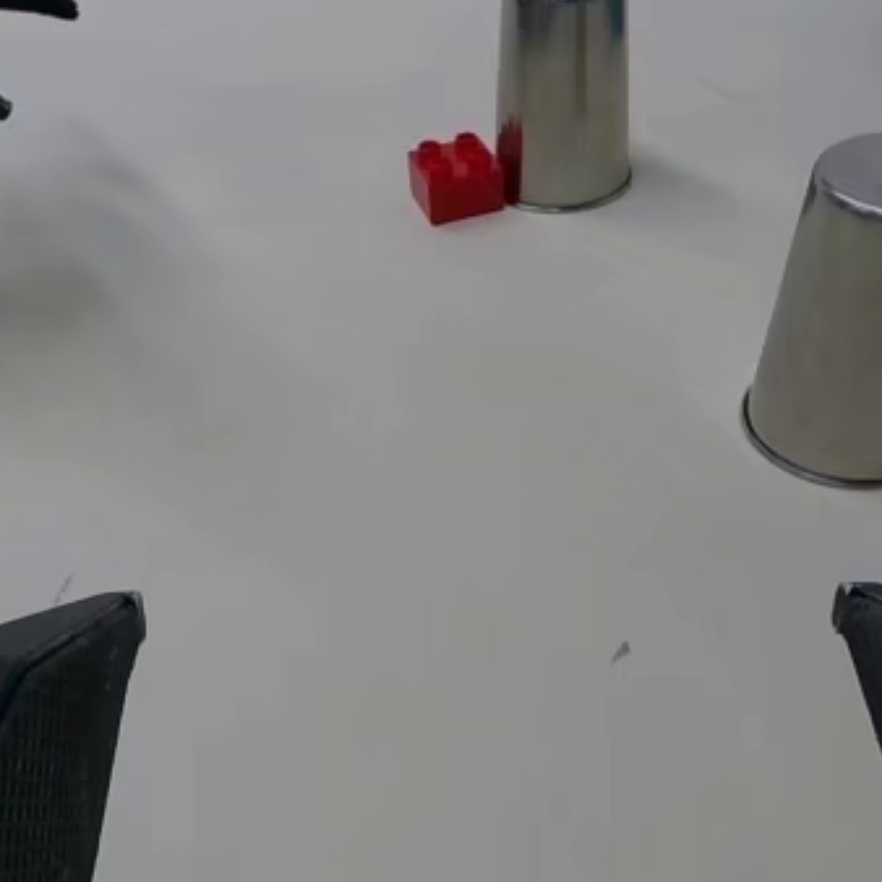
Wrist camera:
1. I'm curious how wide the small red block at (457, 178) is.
The small red block at (457, 178) has a width of 3.6 cm.
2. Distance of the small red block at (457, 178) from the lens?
Relative to the camera, the small red block at (457, 178) sits at a depth of 41.5 cm.
